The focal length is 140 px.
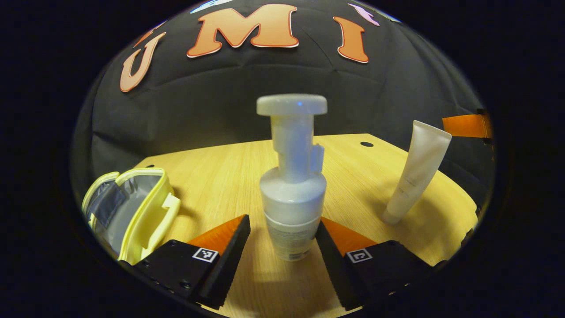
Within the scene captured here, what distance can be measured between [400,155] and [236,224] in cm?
54.0

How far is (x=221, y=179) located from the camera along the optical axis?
12.44 inches

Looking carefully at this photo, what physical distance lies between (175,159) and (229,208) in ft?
1.300

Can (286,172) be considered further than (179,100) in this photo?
No

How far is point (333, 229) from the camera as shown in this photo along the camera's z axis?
4.13 inches

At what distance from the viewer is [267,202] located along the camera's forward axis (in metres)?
0.087

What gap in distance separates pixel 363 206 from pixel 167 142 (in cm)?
70.4

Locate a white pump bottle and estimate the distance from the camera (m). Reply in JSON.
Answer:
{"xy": [292, 194], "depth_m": 0.080}

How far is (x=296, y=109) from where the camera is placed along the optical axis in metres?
0.062

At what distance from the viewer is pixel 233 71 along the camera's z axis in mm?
362

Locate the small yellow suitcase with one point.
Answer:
[132, 207]

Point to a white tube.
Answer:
(417, 172)

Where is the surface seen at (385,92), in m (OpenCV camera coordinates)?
(0.512, -0.391, 0.476)

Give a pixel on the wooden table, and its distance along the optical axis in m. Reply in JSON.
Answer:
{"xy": [220, 176], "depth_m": 0.328}

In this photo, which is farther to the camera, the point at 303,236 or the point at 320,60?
the point at 320,60

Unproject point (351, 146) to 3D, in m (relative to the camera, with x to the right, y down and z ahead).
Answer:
(0.251, -0.061, 0.465)

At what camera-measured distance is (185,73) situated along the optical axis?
313 millimetres

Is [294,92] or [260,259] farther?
[294,92]

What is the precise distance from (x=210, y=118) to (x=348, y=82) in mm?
571

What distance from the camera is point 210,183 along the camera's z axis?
0.990 feet

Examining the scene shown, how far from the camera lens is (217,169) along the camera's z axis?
35.9 cm
